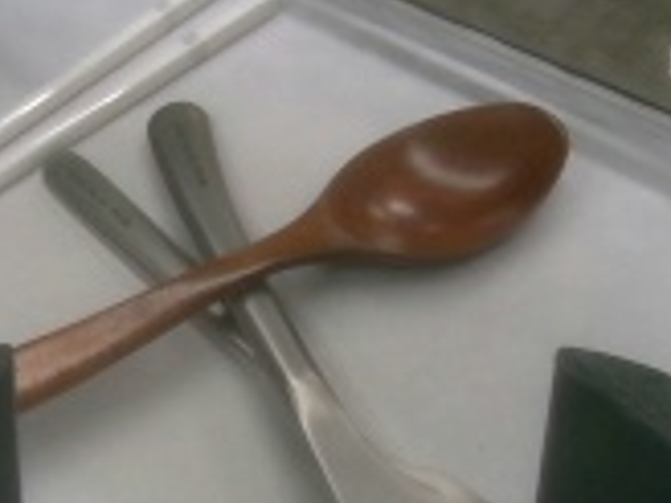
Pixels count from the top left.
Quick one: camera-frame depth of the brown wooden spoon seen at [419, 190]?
8.7 in
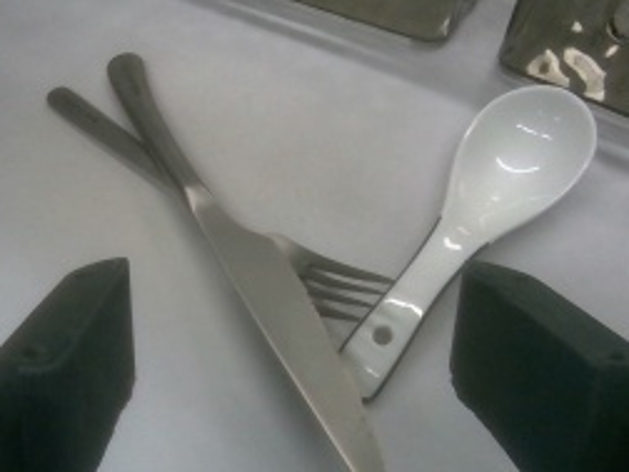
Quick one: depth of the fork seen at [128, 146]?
9.0 in
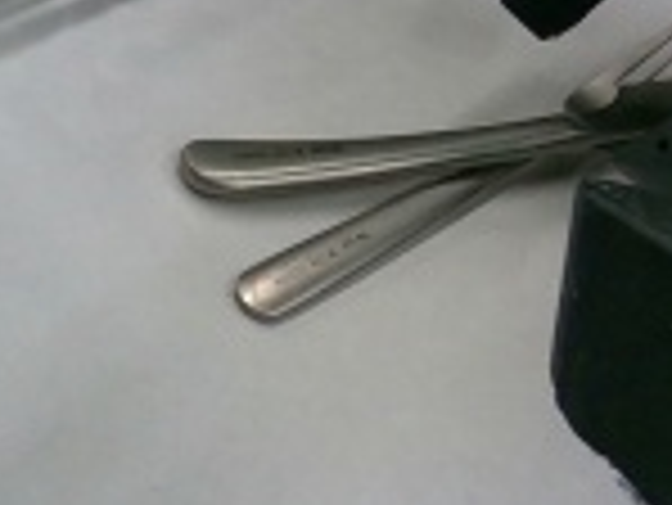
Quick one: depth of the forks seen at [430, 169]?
10.1 in
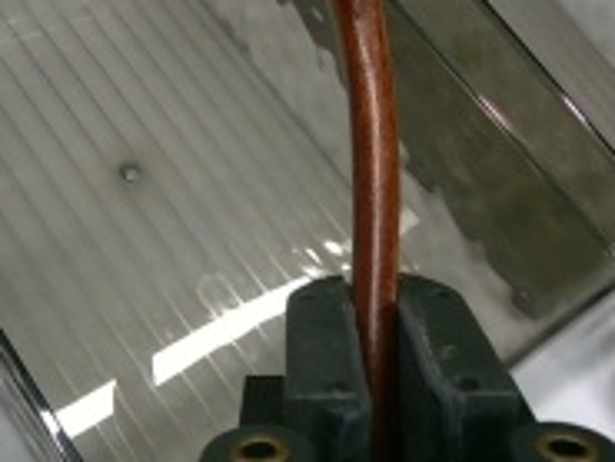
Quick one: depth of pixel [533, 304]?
10.5 in
